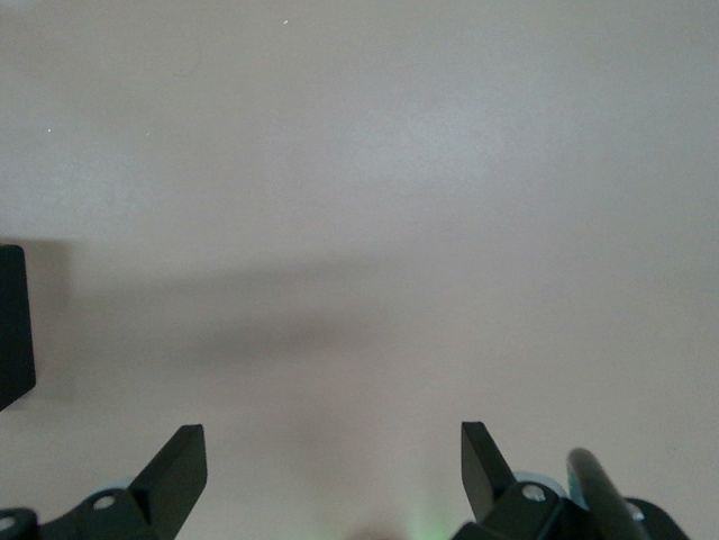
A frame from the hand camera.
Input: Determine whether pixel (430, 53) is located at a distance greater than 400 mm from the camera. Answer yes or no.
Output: Yes.
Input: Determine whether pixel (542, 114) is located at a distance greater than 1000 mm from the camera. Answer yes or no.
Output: No.
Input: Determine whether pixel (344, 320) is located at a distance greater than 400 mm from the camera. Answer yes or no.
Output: Yes.
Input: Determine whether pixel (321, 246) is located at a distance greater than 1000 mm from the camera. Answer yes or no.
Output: No.
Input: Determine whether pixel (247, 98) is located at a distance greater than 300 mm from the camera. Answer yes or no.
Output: Yes.
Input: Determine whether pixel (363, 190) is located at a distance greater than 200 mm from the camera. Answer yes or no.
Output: Yes.
